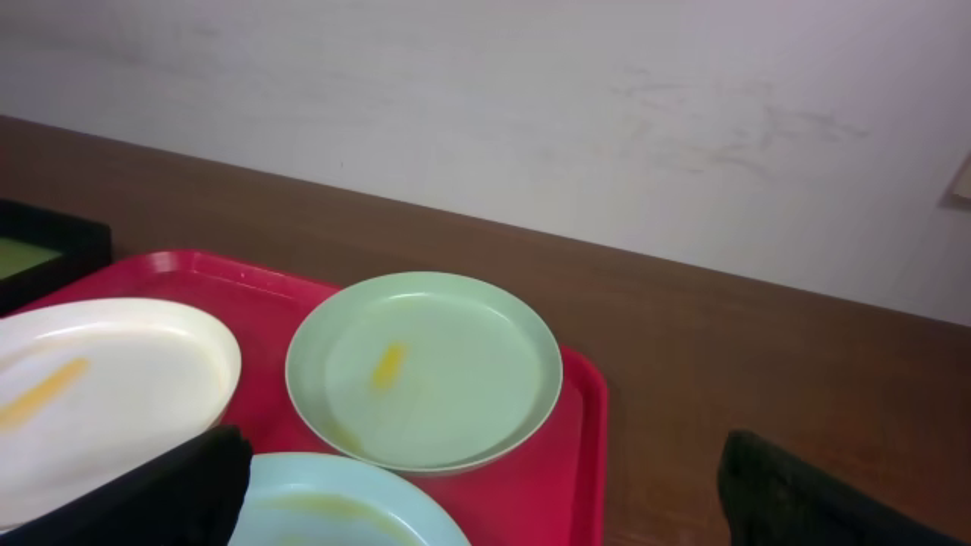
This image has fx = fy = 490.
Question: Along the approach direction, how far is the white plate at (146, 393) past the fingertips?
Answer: Approx. 0.177 m.

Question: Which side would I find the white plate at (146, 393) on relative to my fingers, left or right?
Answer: From what I can see, left.

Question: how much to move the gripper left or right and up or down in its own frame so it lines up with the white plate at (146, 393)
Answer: Go 0.214 m to the left and 0.129 m down.

